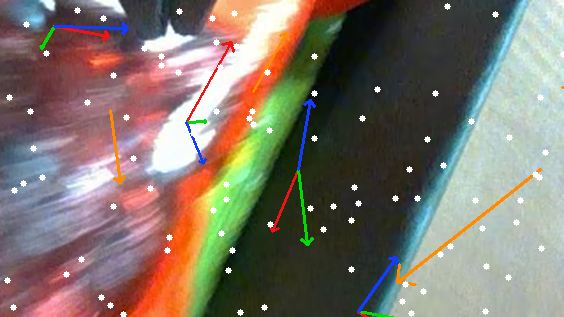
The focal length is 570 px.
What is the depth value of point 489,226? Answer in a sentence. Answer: From the lens, point 489,226 is about 20.7 cm away.
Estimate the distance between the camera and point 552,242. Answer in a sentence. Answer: The camera's distance to point 552,242 comes out to 22.1 cm.
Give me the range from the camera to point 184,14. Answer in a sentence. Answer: From the lens, point 184,14 is about 8.3 cm away.
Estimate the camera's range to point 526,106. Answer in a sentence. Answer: The scene depth at point 526,106 is 22.0 cm.
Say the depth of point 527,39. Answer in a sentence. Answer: In this image, the depth of point 527,39 is roughly 22.4 cm.
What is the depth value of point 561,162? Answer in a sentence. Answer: Measured from the camera, point 561,162 is 22.6 cm away.
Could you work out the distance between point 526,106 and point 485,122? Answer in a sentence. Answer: From point 526,106 to point 485,122 it is 1.9 cm.
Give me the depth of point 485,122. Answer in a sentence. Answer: From where the picture was taken, point 485,122 is about 21.2 cm away.
